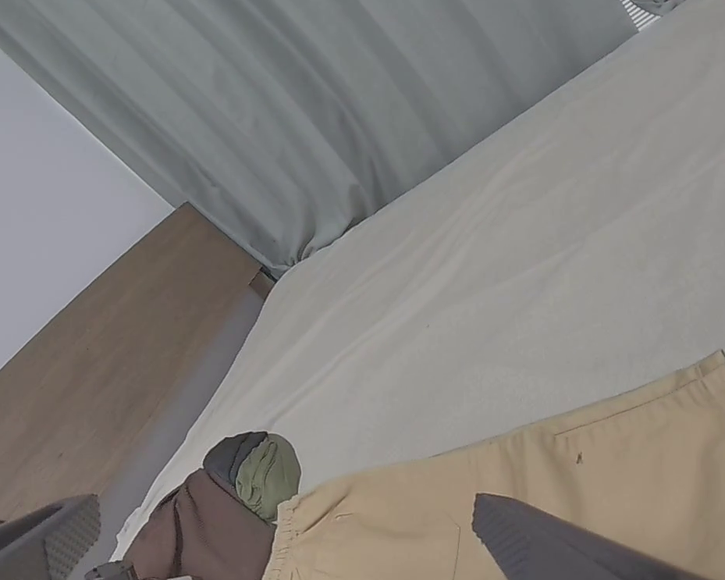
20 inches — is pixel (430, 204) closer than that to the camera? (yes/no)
No.
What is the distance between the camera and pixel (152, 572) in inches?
About 17.6 inches.
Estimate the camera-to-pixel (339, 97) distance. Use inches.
About 45.7 inches.
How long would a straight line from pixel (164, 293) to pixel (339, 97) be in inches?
About 32.3 inches.
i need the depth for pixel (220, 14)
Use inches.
About 39.3 inches.
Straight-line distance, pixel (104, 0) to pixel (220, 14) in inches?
About 18.2 inches.
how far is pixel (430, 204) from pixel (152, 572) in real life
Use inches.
About 37.9 inches.
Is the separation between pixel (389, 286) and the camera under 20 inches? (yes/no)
No.
